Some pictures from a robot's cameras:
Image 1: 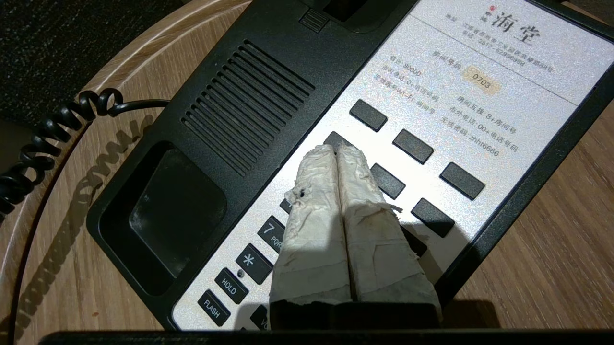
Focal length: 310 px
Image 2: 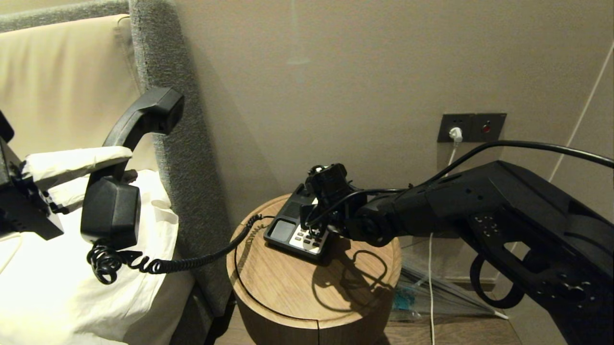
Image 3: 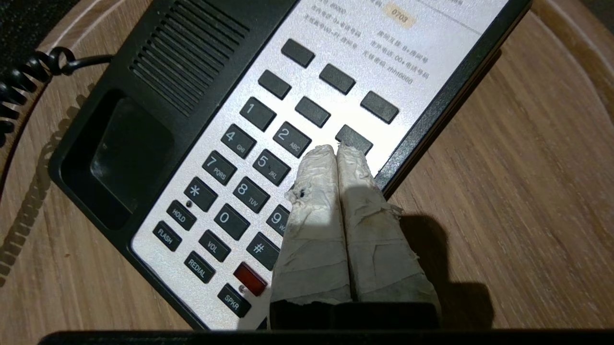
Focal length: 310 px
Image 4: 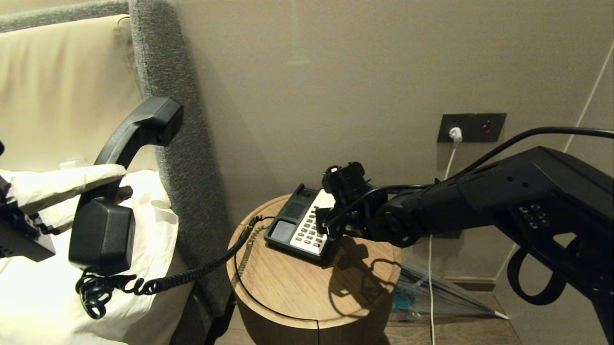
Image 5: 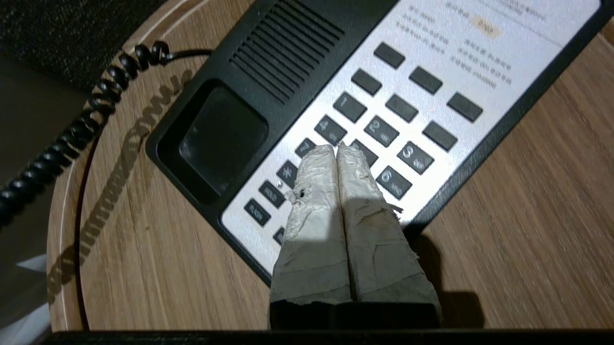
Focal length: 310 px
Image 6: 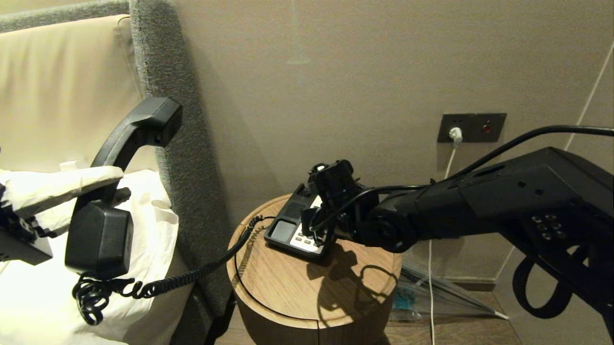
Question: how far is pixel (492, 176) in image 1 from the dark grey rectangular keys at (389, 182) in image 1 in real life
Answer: That's roughly 38 millimeters.

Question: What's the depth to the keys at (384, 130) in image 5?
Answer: About 151 millimeters from the camera.

